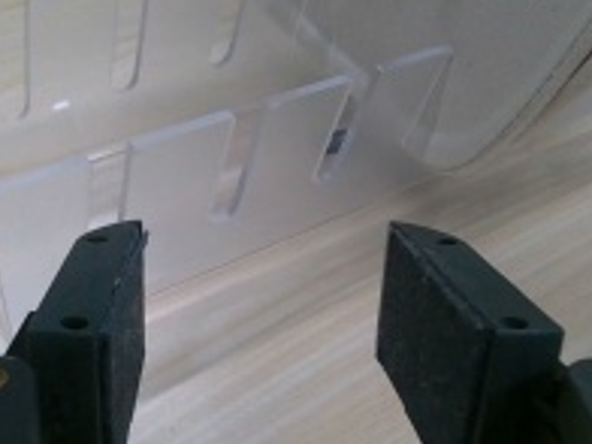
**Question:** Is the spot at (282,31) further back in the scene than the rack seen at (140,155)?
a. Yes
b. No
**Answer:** a

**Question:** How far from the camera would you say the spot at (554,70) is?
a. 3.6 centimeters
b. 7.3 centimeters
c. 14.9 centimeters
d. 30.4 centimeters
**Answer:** c

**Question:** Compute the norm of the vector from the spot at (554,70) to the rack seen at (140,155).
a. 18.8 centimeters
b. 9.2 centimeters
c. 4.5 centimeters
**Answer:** b

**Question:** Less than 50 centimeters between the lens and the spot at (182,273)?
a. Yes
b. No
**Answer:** a

